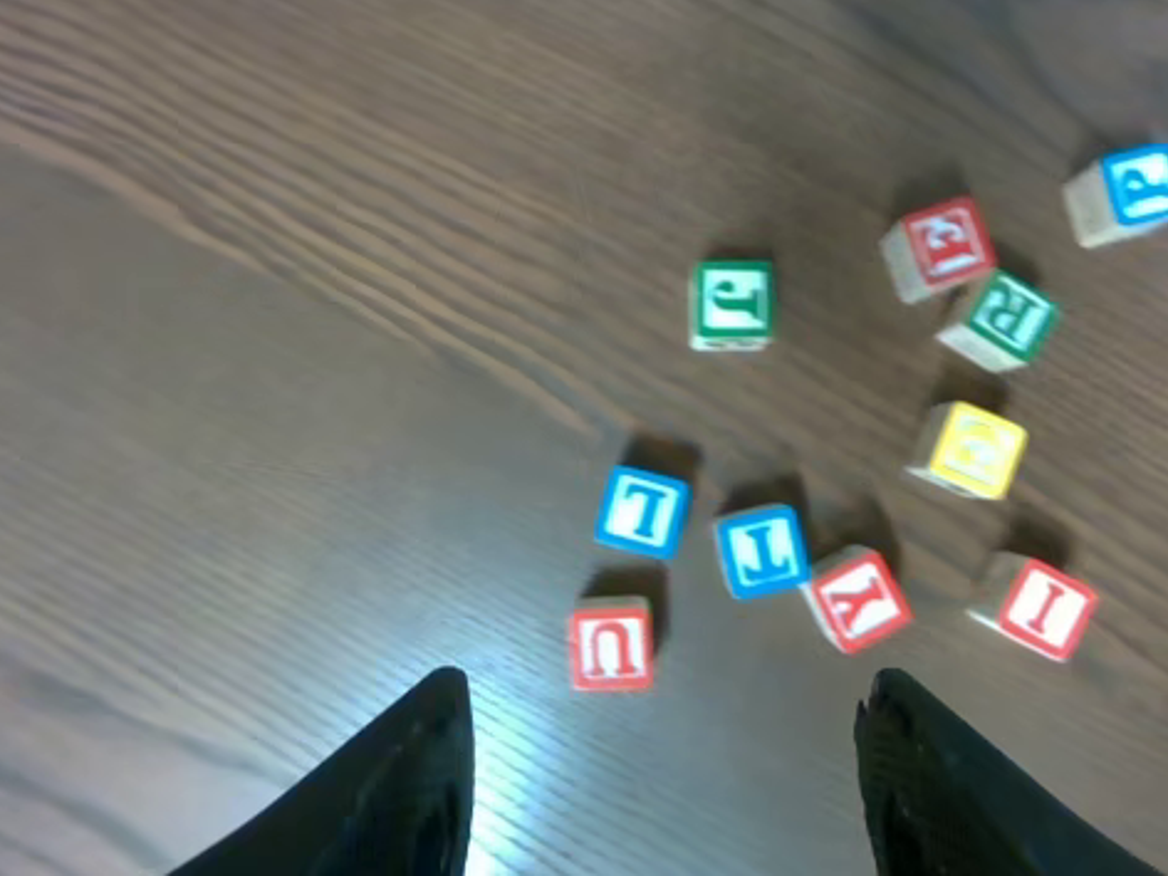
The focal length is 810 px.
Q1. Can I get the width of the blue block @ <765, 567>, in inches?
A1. 1.3 in

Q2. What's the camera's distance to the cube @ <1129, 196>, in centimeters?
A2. 31.8 cm

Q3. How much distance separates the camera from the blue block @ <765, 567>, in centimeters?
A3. 30.8 cm

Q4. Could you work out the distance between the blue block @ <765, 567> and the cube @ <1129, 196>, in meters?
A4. 0.207 m

